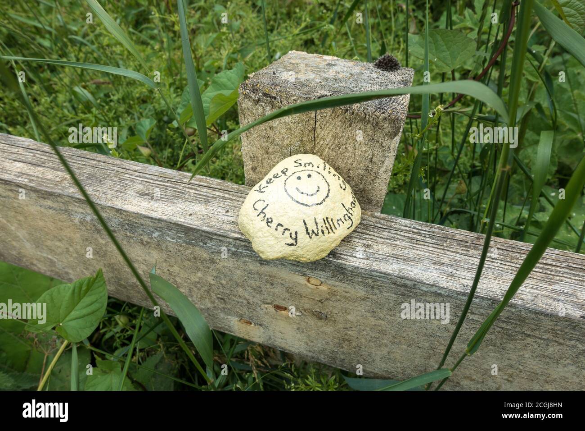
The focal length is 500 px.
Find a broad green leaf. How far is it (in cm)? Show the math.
Position in the image: (364, 96)
Edge pixels: (200, 159), (488, 87)
Span in pixels = √((488 - 200)² + (159 - 87)²) = 297 px
True span ≈ 15.9 cm
Distance from the camera = focal length × true span / span in pixels = 500 × 15.9 / 297 = 26.8 cm
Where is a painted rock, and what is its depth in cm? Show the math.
Position in the image: (299, 210)
Edge pixels: (244, 233), (350, 189)
Span in pixels = √((350 - 244)² + (233 - 189)²) = 115 px
True span ≈ 9.3 cm
Distance from the camera = focal length × true span / span in pixels = 500 × 9.3 / 115 = 40.4 cm
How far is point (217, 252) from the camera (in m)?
0.434
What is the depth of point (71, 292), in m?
0.432
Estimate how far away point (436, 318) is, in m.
0.400
